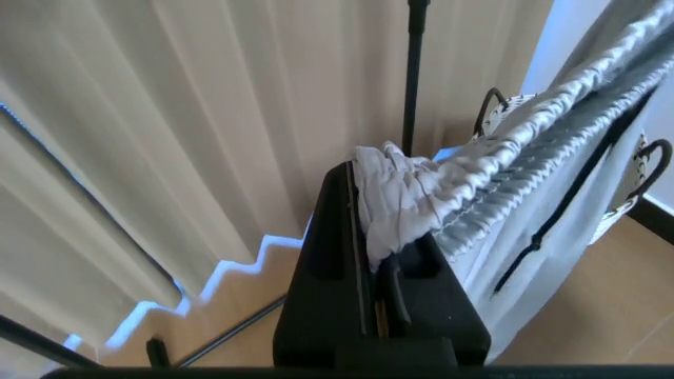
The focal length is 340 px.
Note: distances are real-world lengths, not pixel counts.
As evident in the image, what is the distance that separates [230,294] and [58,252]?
468mm

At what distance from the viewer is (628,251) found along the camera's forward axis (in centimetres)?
104.1

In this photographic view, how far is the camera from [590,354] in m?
0.875

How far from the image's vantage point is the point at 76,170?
25.72 inches

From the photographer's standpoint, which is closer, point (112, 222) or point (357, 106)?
point (112, 222)

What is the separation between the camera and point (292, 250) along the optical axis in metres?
1.178

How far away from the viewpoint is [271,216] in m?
1.066

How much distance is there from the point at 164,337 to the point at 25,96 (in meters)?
0.757

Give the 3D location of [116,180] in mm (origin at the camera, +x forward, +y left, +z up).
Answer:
(722, 461, 16)

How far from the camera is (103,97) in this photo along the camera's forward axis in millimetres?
635

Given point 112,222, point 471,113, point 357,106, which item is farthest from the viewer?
point 471,113

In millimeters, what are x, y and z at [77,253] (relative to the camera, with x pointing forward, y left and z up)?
(830, 626, -159)

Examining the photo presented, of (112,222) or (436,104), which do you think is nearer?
(112,222)

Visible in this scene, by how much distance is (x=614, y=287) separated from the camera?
974 millimetres

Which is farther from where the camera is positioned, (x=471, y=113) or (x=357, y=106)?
(x=471, y=113)

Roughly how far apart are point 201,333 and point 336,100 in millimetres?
782

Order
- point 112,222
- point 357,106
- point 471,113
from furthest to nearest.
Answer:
point 471,113 > point 357,106 > point 112,222

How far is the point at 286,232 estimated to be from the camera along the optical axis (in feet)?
3.731

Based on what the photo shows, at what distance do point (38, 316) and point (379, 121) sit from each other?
1.035m

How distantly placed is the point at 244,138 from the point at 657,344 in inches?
46.22

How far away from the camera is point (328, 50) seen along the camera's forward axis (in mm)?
783

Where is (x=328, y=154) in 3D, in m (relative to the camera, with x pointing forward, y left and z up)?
(1.010, 0.019, 0.100)

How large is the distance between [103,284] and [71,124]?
508 millimetres
